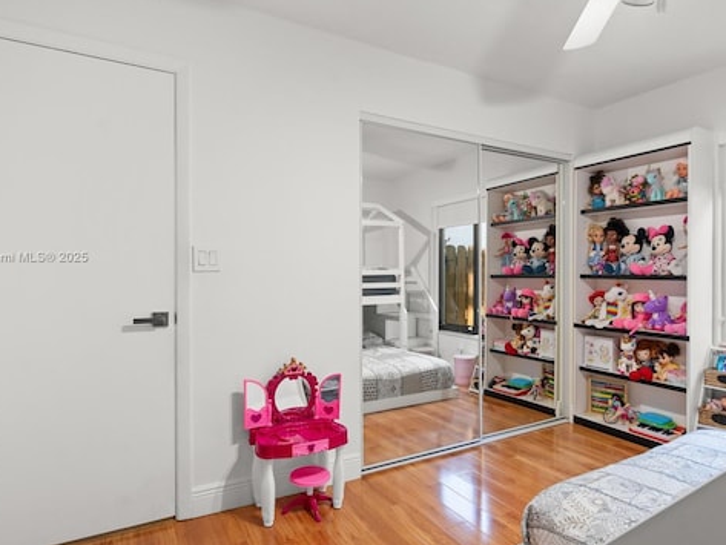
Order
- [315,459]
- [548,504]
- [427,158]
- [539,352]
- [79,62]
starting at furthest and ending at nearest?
[539,352] → [427,158] → [315,459] → [79,62] → [548,504]

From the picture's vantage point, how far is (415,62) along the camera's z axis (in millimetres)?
2925

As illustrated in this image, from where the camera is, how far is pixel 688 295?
9.69ft

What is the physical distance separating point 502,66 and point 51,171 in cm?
264

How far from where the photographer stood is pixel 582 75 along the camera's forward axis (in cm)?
318

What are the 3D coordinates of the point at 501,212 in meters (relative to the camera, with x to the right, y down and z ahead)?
(1.07, -0.46, 3.55)

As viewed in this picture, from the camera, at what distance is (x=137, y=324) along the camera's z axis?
2223 millimetres

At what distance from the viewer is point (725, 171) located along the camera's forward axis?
9.80 feet

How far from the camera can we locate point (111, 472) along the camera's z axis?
218cm

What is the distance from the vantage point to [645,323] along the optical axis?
127 inches

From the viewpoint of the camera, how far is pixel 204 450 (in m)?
2.37

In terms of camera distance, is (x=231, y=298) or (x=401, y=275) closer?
(x=231, y=298)

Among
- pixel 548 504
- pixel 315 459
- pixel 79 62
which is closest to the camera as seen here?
pixel 548 504

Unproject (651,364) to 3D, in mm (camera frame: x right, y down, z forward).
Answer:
(2036, 647, 3233)

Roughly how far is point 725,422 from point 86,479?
3.52 metres

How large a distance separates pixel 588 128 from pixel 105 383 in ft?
12.6

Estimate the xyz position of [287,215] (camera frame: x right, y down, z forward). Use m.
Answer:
(-0.41, -0.31, 2.56)

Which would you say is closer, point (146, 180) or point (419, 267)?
point (146, 180)

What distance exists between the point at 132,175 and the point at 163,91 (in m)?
0.44

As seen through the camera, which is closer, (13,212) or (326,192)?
(13,212)

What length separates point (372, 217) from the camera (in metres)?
2.88

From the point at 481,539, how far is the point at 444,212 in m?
1.94

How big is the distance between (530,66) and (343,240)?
1.74 meters
